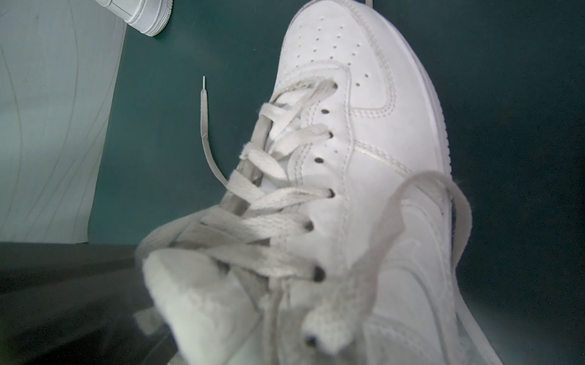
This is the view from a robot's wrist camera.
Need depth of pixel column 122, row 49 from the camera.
42.6 centimeters
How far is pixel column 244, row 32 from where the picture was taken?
24.4 centimeters
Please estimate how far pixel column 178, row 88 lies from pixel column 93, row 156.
32.4 centimeters
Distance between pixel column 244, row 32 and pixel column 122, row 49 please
36.2 centimeters
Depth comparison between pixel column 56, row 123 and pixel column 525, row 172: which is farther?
pixel column 56, row 123
